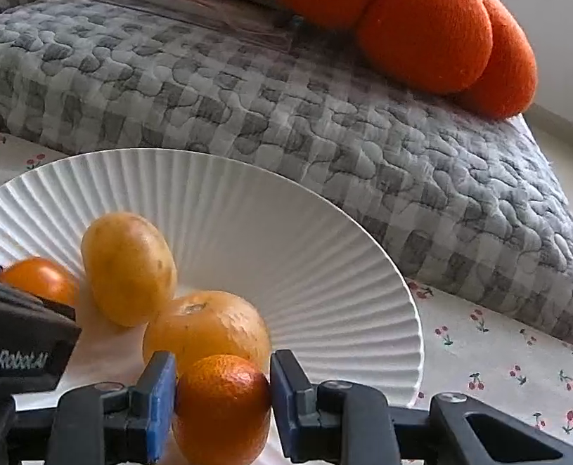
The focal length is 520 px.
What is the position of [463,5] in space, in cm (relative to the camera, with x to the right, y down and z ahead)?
(14.5, -17.8, 37.2)

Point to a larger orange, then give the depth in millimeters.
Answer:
(209, 325), 189 millimeters

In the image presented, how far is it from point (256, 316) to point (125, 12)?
12.90 inches

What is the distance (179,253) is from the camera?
10.56 inches

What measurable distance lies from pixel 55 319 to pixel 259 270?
169mm

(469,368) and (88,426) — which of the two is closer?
(88,426)

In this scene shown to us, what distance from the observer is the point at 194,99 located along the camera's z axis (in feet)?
1.080

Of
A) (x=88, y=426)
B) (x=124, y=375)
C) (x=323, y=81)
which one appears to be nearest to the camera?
(x=88, y=426)

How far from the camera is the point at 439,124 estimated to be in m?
0.377

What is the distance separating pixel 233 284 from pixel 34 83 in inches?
7.97

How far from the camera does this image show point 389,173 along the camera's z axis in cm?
32.5

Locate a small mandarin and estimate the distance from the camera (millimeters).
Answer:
[223, 413], 125 millimeters

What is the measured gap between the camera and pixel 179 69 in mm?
340

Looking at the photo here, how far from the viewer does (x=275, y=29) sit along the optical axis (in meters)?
0.439

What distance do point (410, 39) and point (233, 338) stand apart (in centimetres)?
29.3

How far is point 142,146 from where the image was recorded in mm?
326

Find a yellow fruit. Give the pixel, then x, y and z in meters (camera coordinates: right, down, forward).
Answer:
[129, 267], at (-0.064, 0.014, 0.208)

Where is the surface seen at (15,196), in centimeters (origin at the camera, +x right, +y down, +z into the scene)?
(-13.3, -1.9, 23.3)

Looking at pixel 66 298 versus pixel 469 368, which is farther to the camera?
pixel 469 368

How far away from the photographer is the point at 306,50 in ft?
1.409

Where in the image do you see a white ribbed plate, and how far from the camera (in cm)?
[297,216], 28.3 cm
